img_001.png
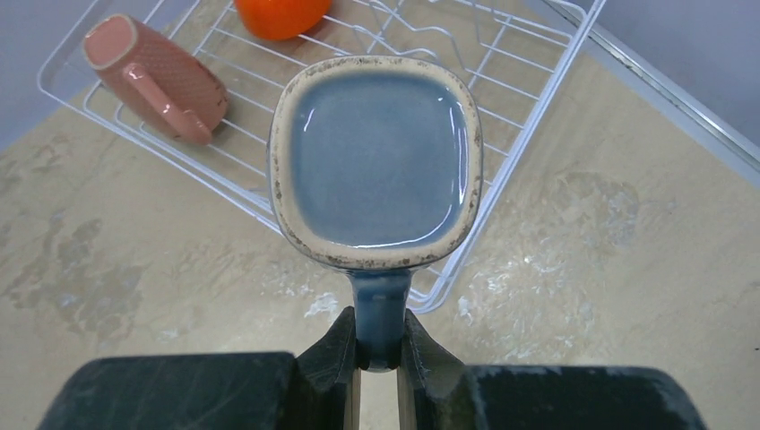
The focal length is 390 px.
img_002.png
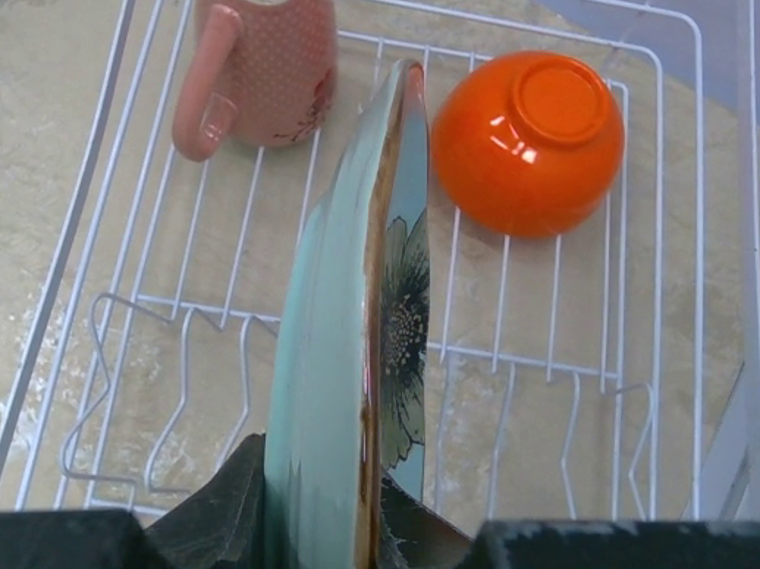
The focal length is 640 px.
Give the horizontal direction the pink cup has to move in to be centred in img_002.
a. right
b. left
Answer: a
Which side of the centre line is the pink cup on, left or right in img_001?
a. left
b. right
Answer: a
